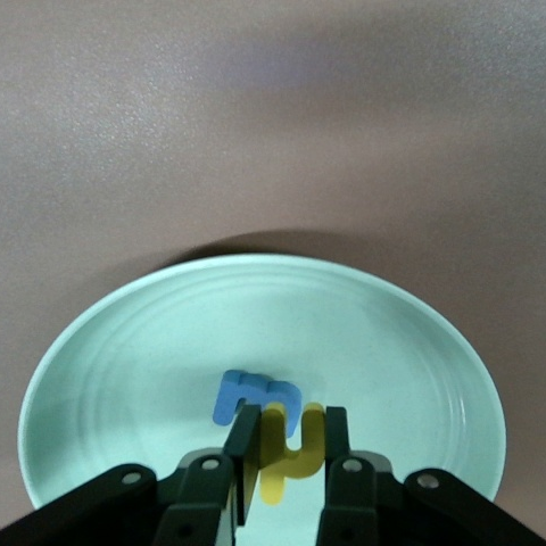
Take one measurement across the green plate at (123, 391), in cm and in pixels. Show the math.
Physical size ≈ 17.0 cm
Edges: (31, 382), (488, 374)
Size in pixels = √((488 − 31)² + (382 − 374)²) = 457 px
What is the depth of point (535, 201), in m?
0.173
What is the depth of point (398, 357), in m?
0.188
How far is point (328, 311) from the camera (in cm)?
18.0
